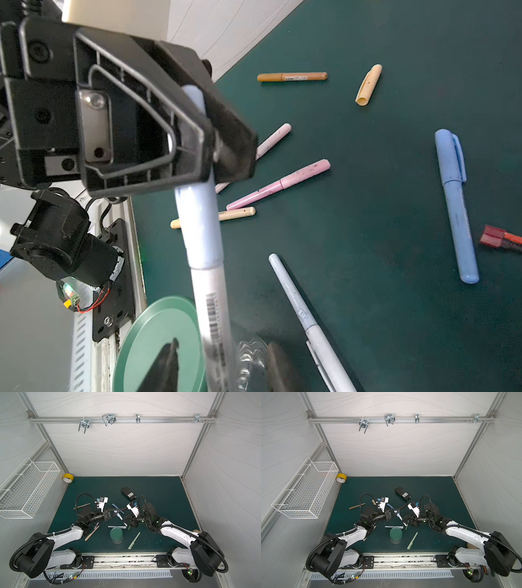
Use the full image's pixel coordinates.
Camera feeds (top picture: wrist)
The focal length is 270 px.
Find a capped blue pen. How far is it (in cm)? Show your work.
Location: (456, 204)
Edge pixels: (446, 129), (471, 284)
Apparent size = √((471 − 446)² + (284 − 129)²) = 157 px
Actual size ≈ 13.6 cm
Depth = focal length × actual size / apparent size = 270 × 13.6 / 157 = 23.4 cm
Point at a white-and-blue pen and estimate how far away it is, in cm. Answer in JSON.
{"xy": [314, 332], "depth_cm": 22.3}
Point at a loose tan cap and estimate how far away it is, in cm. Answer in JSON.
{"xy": [368, 84], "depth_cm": 33.8}
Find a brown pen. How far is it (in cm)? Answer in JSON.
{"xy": [290, 76], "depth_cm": 44.3}
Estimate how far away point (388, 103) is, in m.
0.321
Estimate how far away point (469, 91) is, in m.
0.274
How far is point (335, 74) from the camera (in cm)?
40.0
